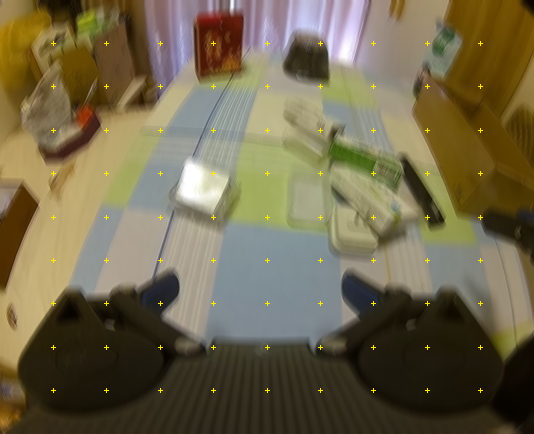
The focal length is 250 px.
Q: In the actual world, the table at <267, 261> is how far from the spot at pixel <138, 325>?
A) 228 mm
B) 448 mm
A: A
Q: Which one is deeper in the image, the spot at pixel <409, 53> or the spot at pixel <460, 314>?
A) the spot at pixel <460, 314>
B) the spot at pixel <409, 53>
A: B
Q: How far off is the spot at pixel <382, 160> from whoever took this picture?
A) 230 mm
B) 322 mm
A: B
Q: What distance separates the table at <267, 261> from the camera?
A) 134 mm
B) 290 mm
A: B
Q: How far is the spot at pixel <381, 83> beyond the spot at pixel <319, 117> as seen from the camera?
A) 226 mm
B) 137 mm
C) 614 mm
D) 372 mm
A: A
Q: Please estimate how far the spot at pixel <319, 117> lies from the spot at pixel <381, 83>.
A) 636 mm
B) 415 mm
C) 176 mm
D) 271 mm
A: B
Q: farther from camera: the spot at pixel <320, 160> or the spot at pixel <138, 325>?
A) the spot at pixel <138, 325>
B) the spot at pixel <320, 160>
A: B
